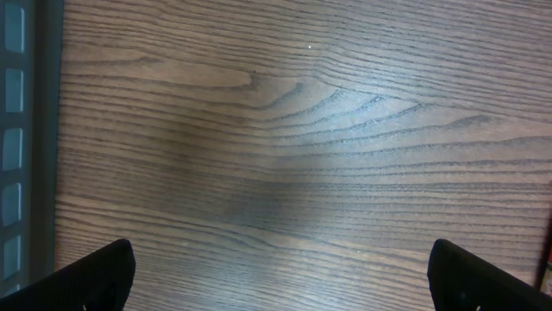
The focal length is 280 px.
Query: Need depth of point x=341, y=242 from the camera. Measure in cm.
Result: around 23.3 centimetres
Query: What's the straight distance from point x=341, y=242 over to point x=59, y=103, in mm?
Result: around 255 millimetres
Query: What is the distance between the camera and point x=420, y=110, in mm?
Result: around 218 millimetres
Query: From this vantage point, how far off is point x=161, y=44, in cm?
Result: around 21.4 centimetres
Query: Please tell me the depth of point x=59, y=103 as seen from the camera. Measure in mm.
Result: around 220 millimetres
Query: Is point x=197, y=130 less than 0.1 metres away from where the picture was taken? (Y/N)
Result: N
